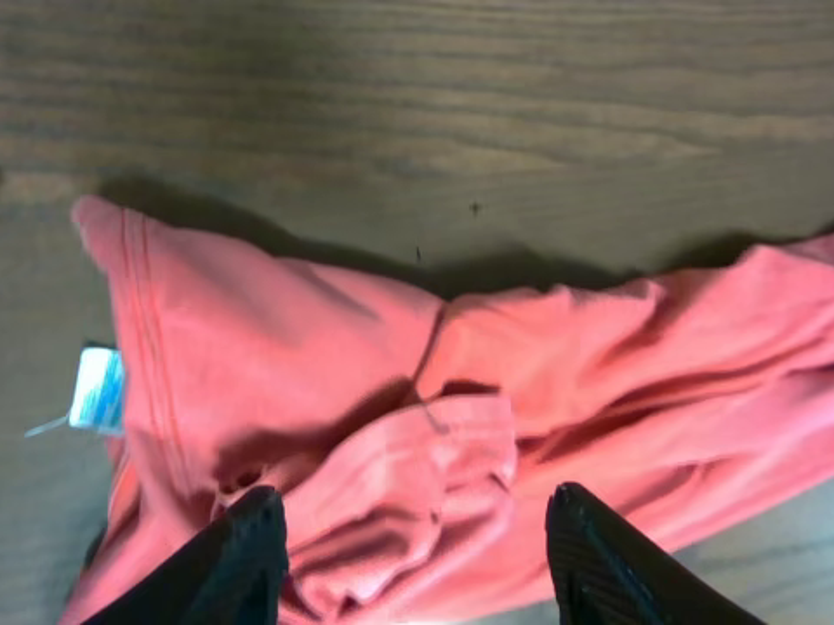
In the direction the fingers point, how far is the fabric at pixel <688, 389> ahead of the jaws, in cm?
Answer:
~18.0 cm.
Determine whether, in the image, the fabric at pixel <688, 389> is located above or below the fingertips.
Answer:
Above.
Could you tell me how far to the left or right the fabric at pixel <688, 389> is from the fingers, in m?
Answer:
Right by 0.144 m.
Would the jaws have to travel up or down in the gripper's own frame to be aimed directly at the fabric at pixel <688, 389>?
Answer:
Down.
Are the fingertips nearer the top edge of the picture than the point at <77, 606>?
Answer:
Yes.
